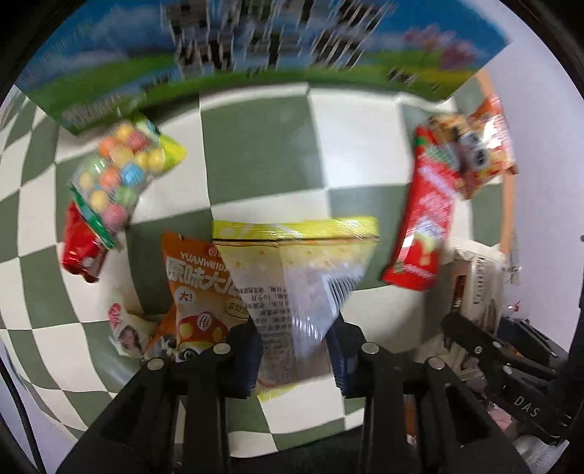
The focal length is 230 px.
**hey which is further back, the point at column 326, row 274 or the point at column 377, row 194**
the point at column 377, row 194

